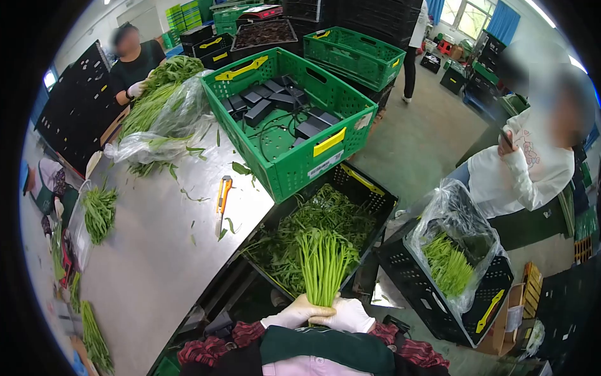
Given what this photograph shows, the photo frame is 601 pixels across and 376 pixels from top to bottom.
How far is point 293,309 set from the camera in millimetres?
344

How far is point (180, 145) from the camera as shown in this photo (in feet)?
2.445

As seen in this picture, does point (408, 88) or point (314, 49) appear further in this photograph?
point (408, 88)

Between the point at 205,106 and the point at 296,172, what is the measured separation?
628 mm

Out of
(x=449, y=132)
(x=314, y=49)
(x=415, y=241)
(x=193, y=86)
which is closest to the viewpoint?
(x=415, y=241)

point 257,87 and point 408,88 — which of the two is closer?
point 257,87

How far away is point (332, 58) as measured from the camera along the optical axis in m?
1.067

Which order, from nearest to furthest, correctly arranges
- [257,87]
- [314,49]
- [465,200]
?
[465,200], [257,87], [314,49]

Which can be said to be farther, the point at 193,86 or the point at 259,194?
the point at 193,86

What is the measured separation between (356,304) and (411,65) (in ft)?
8.642

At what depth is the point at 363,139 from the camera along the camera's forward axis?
2.181 feet

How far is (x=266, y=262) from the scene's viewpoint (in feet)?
2.608

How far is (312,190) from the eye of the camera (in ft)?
3.459

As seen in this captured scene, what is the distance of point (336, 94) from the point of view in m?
0.668

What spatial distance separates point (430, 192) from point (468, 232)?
27.5 centimetres

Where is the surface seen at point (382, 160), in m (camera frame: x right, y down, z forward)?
(0.753, -0.260, 1.676)

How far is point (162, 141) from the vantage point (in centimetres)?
69.8

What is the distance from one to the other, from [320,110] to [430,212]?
580 millimetres

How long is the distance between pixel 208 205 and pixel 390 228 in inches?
31.09

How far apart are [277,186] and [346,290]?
3.259 ft

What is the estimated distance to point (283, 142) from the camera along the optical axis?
73.7 cm

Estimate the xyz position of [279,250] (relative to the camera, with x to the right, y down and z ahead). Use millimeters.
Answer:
(-95, 269, 812)

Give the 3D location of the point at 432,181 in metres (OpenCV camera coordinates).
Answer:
(1.283, -0.084, 1.582)
